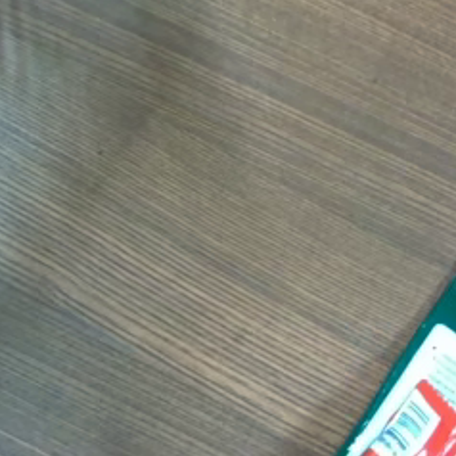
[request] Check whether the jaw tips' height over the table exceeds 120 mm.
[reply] Yes
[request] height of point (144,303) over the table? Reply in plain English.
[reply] It's 0 mm up.
